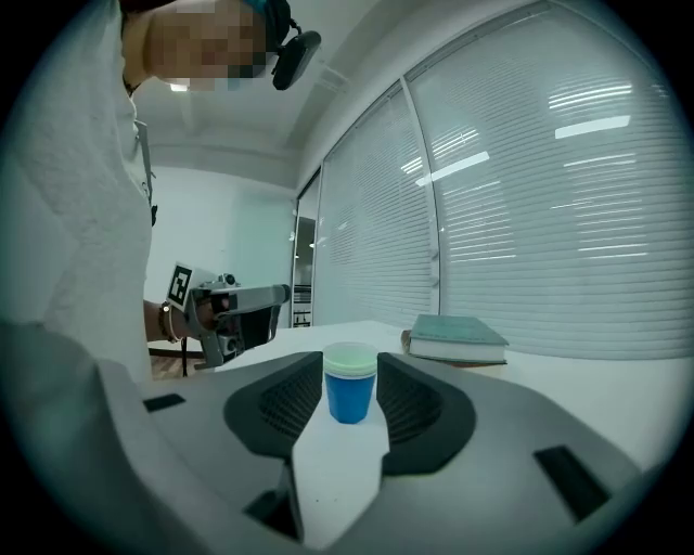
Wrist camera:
The distance between the camera and the books at column 455, row 339 comes out to twenty-three centimetres.
The Euclidean distance from the surface at column 343, row 280 to the books at column 455, row 339 measures eighty-seven centimetres.
The distance from the camera to the surface at column 287, row 235 is two hundred twenty centimetres.
Of the cup at column 349, row 396 and the surface at column 343, row 214, the one in front from the camera's view is the cup at column 349, row 396.
